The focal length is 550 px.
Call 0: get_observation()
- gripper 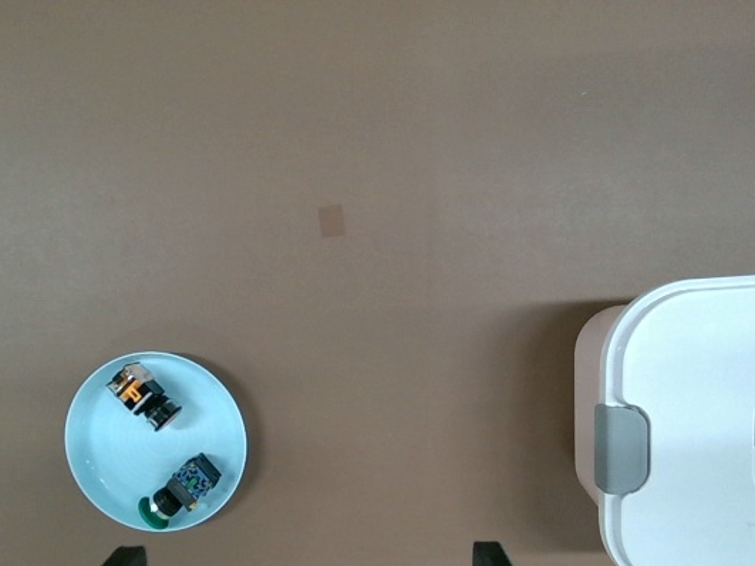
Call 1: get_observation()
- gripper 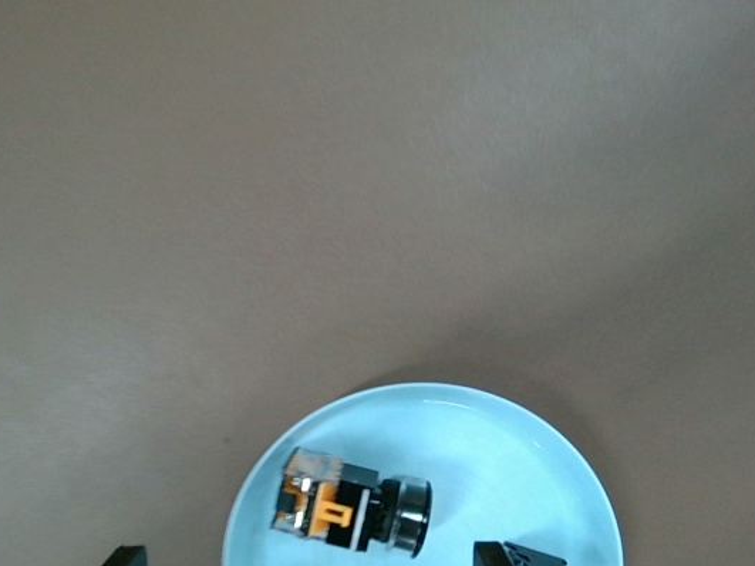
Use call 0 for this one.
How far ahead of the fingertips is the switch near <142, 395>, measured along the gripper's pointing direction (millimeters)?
Estimated 362 millimetres.
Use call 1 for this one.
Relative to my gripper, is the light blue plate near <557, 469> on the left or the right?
The light blue plate near <557, 469>? right.
